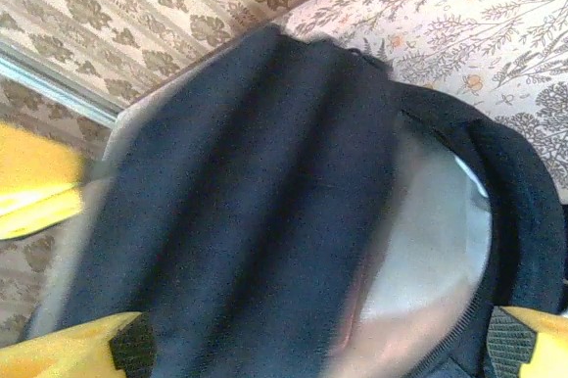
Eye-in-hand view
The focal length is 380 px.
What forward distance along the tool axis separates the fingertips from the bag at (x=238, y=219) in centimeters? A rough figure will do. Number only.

7

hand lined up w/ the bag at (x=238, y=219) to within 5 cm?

yep

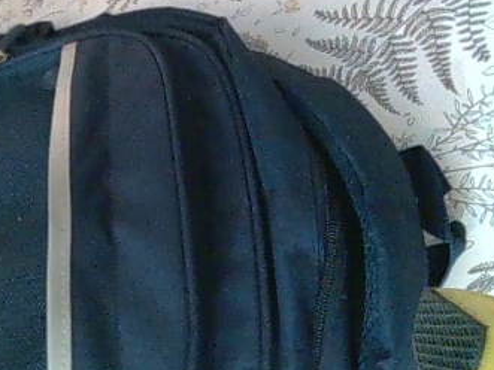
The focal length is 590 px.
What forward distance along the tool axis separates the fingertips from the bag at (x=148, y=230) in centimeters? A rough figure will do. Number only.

14

